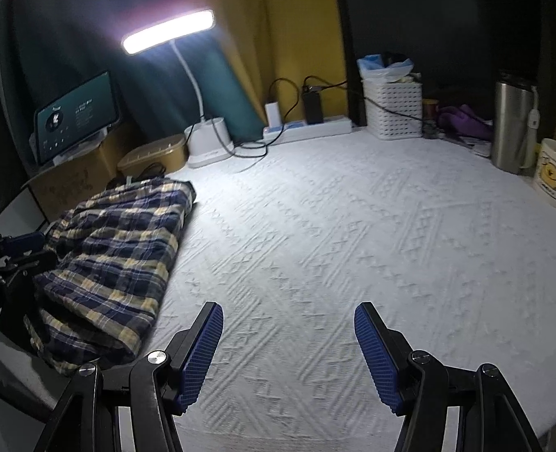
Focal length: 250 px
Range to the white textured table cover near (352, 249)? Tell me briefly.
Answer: Estimated at 244 mm.
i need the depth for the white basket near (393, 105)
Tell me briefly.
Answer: I'd estimate 390 mm.
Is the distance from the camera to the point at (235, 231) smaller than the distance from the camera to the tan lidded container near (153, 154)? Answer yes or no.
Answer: Yes.
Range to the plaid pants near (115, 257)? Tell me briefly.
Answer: Depth: 259 mm.
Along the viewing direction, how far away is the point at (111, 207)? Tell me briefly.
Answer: Close to 319 mm.
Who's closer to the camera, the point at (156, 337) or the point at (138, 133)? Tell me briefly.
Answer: Looks like the point at (156, 337).
